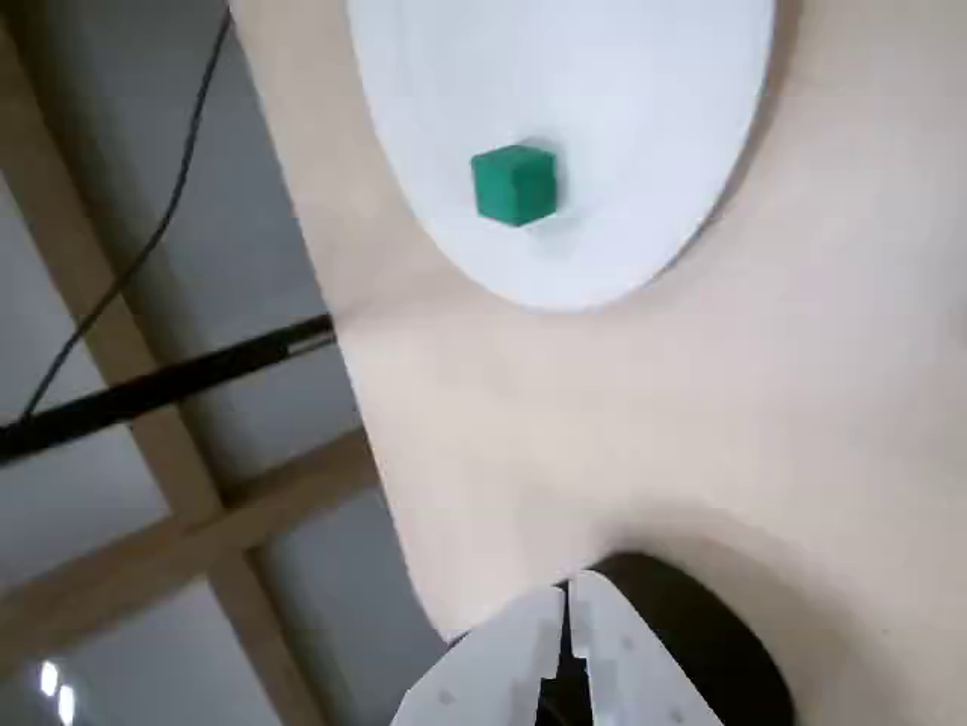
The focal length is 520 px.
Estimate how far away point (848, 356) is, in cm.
12.5
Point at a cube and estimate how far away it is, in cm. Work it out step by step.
Position in the image: (514, 186)
Opposite edges: (474, 187), (557, 183)
Size in the image = √((557 - 474)² + (187 - 183)²) = 83 px
Real size ≈ 2.5 cm
Depth = focal length · real size / size in the image = 520 · 2.5 / 83 = 15.7 cm
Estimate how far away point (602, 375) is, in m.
0.183
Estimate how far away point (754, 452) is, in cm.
15.3
